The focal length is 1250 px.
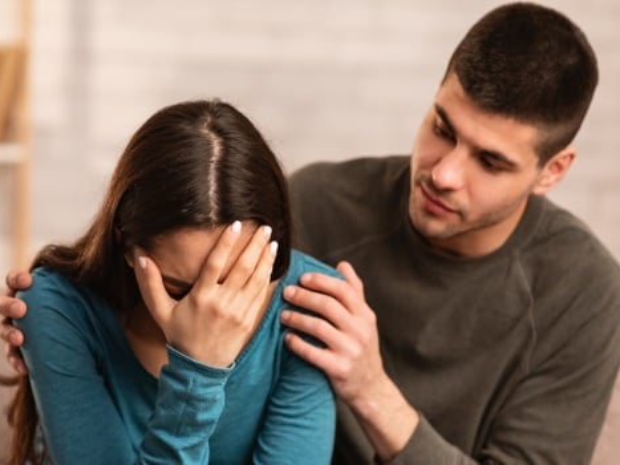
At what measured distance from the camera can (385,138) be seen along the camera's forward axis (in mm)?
3536

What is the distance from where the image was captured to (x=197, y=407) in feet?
4.16

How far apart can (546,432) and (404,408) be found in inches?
9.4

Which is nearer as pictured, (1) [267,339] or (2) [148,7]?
(1) [267,339]

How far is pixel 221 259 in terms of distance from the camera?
4.05 feet

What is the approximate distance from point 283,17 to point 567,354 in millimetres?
1995

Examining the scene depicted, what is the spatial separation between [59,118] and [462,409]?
199cm

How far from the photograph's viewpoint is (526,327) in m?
1.71

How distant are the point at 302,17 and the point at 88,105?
0.64m

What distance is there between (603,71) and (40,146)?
1.62 metres

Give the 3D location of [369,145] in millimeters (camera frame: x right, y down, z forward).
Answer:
(169, -246, 3543)

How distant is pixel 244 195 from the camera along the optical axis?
128cm

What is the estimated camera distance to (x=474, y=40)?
1.67 meters

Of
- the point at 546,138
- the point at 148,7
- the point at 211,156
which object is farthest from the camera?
the point at 148,7

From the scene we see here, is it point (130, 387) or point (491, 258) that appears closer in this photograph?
point (130, 387)

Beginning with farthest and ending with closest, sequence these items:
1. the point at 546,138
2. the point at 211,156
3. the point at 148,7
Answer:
the point at 148,7 → the point at 546,138 → the point at 211,156

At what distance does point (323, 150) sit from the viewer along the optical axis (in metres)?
3.52

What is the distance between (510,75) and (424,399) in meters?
0.45

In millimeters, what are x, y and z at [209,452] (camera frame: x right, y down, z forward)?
(-112, 243, 1386)

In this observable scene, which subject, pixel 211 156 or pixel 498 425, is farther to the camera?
pixel 498 425

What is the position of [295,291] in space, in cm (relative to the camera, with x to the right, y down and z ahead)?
(-2, 7, 138)

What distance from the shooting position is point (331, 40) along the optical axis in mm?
3501

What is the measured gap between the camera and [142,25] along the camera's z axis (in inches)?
134
